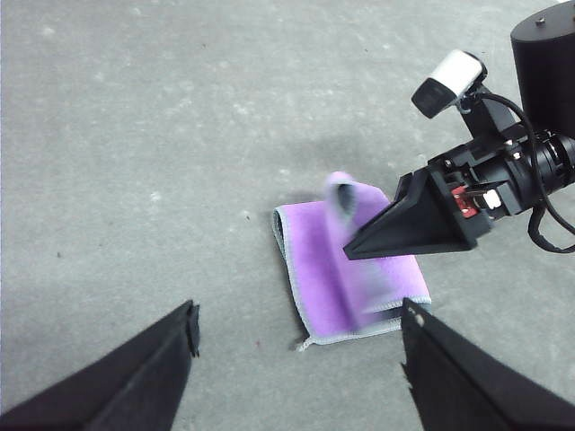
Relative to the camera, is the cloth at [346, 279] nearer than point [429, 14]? yes
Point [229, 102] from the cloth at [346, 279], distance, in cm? About 23.1 centimetres.
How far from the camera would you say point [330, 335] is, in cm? The depth is 31.9 centimetres.
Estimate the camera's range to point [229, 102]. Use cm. Approximately 44.2 centimetres.
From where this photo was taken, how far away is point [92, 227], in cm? It's roughly 32.0 centimetres from the lens.
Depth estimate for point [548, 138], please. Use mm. Maybe 267 millimetres.
